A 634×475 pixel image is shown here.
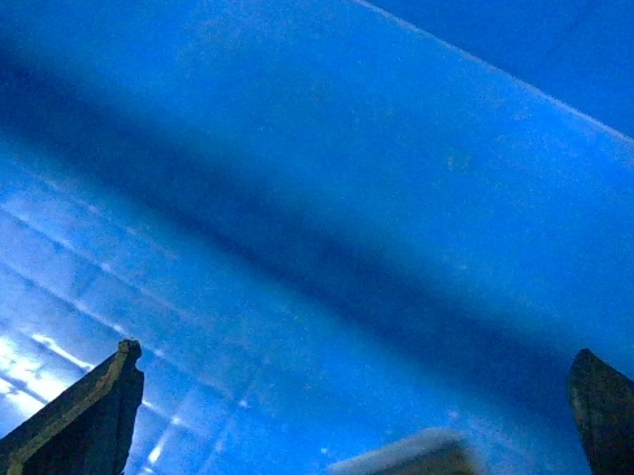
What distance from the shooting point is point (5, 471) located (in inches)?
2.59

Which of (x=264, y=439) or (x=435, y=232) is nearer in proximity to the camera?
(x=264, y=439)

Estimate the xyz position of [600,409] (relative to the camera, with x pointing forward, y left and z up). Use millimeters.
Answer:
(92, -50, -30)

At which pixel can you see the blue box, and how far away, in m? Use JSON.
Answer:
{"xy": [312, 187], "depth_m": 0.254}

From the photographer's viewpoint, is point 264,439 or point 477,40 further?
point 477,40

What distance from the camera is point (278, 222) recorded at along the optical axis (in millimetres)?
249

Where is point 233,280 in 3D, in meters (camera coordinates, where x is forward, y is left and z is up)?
(0.240, 0.039, -0.020)

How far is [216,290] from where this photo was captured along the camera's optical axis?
0.237m

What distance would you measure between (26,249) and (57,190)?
0.103ft

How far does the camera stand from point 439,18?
0.875 ft

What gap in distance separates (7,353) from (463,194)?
0.720 feet

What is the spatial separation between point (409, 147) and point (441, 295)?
75 millimetres

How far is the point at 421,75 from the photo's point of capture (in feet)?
0.886

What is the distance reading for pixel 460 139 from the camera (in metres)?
0.262

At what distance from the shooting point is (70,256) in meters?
0.236

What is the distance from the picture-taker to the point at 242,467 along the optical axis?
212 mm

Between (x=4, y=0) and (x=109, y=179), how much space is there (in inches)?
4.51

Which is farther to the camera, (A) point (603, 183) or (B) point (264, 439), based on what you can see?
(A) point (603, 183)
